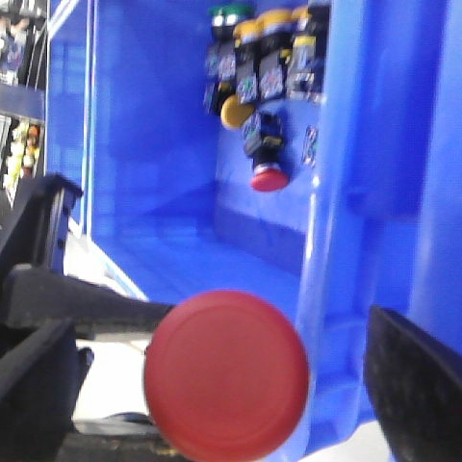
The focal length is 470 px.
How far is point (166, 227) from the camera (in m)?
0.594
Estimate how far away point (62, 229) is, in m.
0.212
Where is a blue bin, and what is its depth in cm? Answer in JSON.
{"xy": [333, 238], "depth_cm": 16.9}
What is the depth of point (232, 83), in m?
0.534
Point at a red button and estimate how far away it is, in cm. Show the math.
Position in the image: (226, 370)
Opposite edges: (144, 376), (308, 376)
Apparent span = 308 - 144 = 164 px
Real span ≈ 3.9 cm
Distance = focal length * real span / apparent span = 470 * 3.9 / 164 = 11.2 cm
